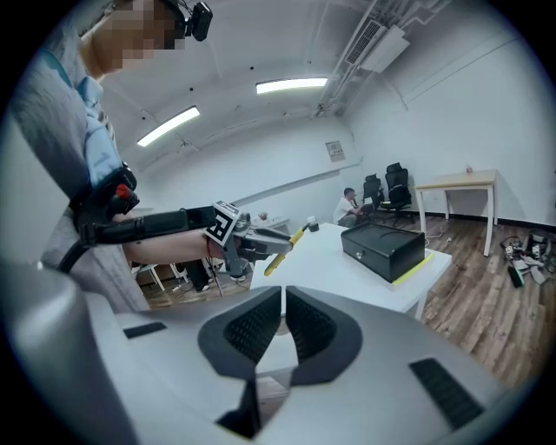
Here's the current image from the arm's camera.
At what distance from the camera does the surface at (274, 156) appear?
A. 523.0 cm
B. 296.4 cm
B. 296.4 cm

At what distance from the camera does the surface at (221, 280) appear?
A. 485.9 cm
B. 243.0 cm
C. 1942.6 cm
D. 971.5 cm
B. 243.0 cm

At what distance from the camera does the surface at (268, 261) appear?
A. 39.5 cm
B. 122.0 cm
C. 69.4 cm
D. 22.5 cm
C. 69.4 cm

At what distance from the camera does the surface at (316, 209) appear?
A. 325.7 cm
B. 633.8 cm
A. 325.7 cm

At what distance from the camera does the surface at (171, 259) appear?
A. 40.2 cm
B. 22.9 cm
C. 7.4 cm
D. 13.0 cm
B. 22.9 cm

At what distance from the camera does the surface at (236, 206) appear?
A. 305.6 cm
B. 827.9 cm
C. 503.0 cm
A. 305.6 cm

